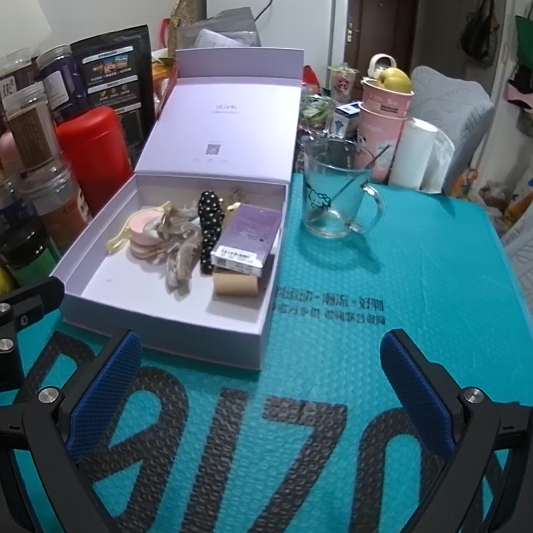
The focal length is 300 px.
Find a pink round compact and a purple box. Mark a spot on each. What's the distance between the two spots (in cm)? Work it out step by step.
Pink round compact: at (137, 222), depth ≈ 34.2 cm
Purple box: at (249, 233), depth ≈ 30.1 cm
Offset in the image plane ≈ 13.7 cm
Depth offset = 34.2 − 30.1 = 4.1 cm
Distance = √(offset in the image plane² + depth offset²) = √(13.7² + 4.1²) = 14.3 cm
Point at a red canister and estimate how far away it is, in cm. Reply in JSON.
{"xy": [91, 140], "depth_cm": 33.7}
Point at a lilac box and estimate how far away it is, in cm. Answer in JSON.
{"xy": [224, 129], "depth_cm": 41.5}
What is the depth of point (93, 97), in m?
0.391
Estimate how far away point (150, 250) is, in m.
0.344
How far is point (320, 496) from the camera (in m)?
0.165
